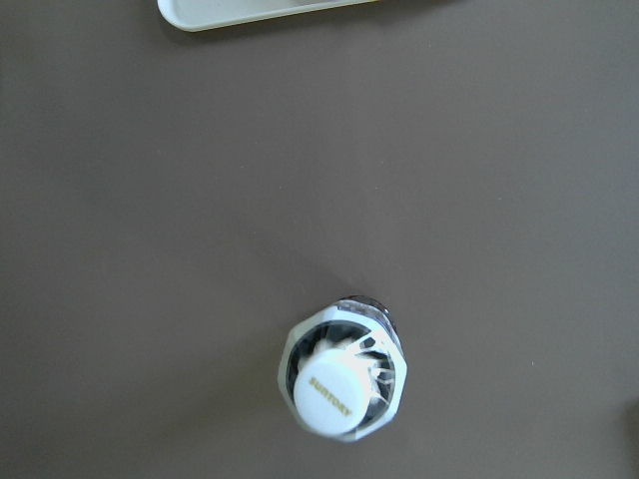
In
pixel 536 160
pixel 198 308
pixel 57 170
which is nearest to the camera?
pixel 536 160

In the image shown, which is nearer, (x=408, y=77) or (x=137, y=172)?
(x=408, y=77)

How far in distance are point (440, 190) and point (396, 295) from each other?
0.321 ft

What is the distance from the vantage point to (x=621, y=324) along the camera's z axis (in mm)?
367

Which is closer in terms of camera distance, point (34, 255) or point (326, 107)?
point (326, 107)

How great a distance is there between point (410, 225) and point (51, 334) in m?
0.346

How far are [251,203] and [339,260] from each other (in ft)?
0.314

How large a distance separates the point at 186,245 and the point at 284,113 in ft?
0.492

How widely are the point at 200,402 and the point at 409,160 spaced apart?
0.281 m

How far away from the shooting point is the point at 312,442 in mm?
391

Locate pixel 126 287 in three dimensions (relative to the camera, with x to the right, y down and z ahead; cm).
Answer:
(-17.9, 4.6, 42.5)

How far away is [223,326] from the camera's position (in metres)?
0.410

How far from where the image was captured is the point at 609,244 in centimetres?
37.3

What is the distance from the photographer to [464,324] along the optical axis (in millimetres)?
383

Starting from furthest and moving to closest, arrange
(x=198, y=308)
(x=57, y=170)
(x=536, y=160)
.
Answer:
1. (x=57, y=170)
2. (x=198, y=308)
3. (x=536, y=160)

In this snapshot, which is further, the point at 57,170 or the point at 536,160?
the point at 57,170

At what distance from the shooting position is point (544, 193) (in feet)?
1.256

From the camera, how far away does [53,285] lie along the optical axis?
435 mm

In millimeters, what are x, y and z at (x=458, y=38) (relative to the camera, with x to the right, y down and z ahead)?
(120, -174, 403)

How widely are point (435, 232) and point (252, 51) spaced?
23.5 cm

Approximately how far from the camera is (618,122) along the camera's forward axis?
0.379m

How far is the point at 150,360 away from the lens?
416 millimetres

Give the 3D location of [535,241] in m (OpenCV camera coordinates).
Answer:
(0.177, 0.003, 0.381)
